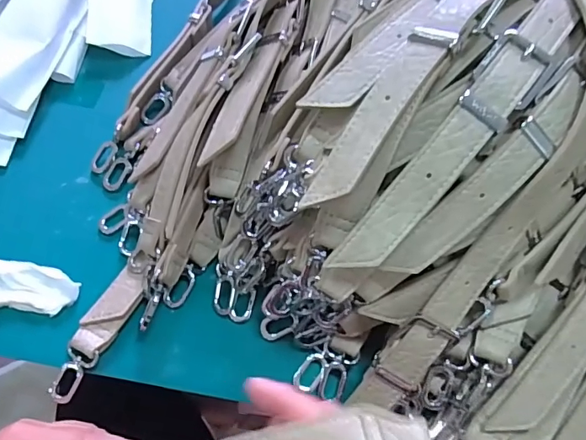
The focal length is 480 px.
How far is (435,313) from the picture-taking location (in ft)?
0.98

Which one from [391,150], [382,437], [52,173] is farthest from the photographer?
[52,173]

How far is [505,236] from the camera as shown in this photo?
28.8 centimetres

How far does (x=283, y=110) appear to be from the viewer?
32.5 centimetres

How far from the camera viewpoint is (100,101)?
1.377ft

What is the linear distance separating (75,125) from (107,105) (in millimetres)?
34

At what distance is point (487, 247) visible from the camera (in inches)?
11.34

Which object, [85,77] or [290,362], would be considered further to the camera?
[85,77]

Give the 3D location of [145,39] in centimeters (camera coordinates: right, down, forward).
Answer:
(-14.1, -17.2, 45.0)

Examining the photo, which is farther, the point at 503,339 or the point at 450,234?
the point at 503,339

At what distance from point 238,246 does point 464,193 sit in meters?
0.15

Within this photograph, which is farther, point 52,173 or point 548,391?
point 52,173

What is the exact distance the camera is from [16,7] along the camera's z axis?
1.344 feet

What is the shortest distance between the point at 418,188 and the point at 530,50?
3.74 inches

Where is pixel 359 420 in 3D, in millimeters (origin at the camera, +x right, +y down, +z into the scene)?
(29, 89, 216)

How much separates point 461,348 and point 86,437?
0.775 feet

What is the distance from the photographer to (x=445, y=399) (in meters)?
0.32

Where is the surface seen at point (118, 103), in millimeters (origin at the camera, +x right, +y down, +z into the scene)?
(-157, -105, 424)

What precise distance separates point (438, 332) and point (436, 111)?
5.13 inches

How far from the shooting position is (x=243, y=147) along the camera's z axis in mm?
341

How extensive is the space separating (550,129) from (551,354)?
0.14 metres

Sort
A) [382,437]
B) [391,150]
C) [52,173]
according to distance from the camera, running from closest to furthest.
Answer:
[382,437] < [391,150] < [52,173]

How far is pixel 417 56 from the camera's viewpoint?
26.3 cm
